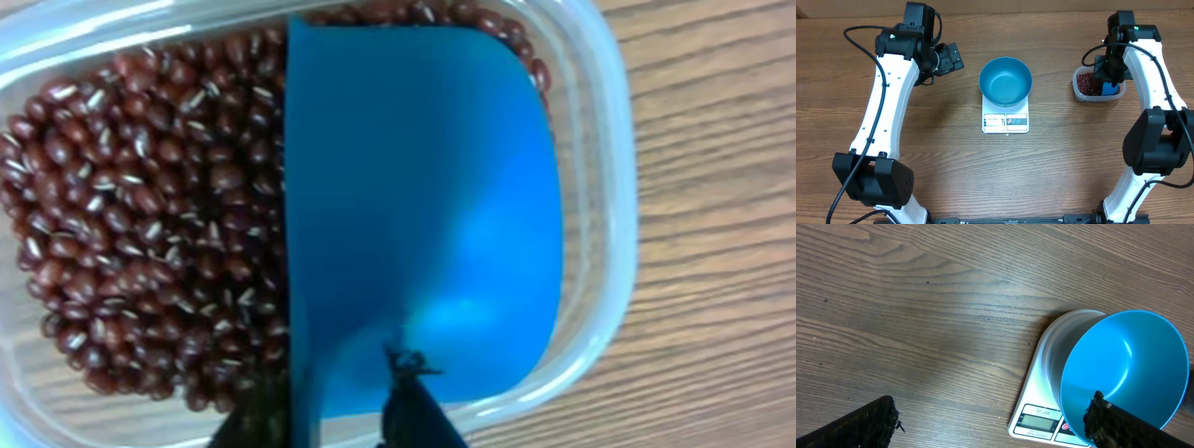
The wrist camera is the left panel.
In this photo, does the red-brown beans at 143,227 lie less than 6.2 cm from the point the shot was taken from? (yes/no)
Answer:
No
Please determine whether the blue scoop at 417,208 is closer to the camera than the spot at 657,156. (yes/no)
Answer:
Yes
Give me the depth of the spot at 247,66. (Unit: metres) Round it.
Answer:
About 0.13 m
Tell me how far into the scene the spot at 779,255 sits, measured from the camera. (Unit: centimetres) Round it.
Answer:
About 24 cm
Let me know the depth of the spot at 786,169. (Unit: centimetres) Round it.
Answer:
About 23 cm
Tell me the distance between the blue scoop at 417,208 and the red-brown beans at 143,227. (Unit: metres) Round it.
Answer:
About 0.07 m
